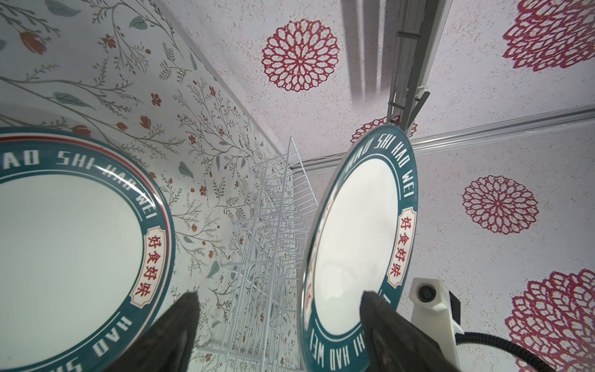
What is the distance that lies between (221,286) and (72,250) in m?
0.224

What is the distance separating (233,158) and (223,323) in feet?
0.962

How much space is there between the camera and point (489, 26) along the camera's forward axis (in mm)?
397

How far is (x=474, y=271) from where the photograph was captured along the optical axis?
614mm

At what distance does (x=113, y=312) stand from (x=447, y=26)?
2.146 ft

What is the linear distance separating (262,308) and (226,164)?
31.8 cm

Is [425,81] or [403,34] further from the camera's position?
[425,81]

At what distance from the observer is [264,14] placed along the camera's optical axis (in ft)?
1.246

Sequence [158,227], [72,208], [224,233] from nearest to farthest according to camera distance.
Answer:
1. [72,208]
2. [158,227]
3. [224,233]

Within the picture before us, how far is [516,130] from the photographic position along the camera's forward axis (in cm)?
65.9

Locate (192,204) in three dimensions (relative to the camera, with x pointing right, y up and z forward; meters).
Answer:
(-0.138, -0.029, 0.328)

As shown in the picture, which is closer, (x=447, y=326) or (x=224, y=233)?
(x=447, y=326)

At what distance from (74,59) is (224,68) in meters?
0.294

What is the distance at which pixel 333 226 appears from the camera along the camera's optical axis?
0.451ft

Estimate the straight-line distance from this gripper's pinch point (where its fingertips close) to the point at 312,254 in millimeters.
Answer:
26

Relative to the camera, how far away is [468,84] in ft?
1.719

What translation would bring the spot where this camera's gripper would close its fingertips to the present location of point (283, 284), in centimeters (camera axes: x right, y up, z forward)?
(1.1, -22.1, 51.3)

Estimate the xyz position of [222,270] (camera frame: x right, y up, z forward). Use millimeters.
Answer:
(-103, -143, 371)

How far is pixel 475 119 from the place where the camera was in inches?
25.63

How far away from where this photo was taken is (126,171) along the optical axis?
0.221 metres

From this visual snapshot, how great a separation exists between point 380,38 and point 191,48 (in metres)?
0.369

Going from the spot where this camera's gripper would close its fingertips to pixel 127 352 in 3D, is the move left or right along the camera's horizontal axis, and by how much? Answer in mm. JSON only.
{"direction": "left", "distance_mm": 41}

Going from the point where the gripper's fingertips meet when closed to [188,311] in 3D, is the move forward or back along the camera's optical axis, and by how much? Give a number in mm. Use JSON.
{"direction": "back", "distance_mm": 19}

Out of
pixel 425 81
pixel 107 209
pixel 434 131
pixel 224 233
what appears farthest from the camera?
pixel 434 131

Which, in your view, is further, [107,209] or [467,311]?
[467,311]

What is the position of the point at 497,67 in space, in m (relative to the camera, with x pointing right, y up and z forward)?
(0.501, 0.253, 0.479)

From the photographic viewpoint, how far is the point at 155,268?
0.786 feet
